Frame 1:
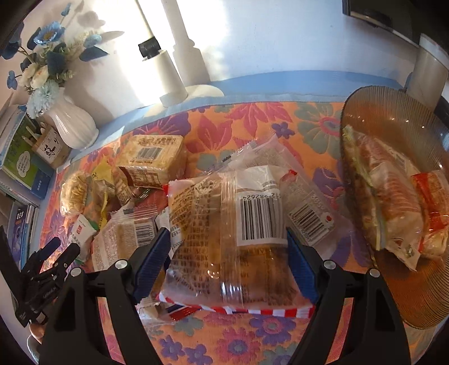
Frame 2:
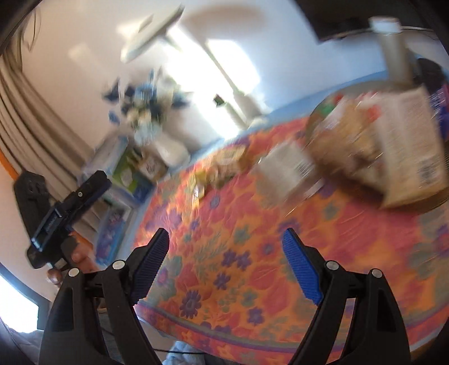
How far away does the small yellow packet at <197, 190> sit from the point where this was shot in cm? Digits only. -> 38.8
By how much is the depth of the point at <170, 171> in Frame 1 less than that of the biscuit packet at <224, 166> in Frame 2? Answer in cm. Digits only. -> 19.4
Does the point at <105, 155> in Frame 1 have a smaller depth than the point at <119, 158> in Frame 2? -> Yes.
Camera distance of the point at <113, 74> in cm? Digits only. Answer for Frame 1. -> 24.8
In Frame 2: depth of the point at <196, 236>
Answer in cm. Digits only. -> 33.2
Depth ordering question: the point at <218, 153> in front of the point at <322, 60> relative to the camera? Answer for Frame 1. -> Yes.
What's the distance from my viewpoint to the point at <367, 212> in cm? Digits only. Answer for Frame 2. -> 16.0
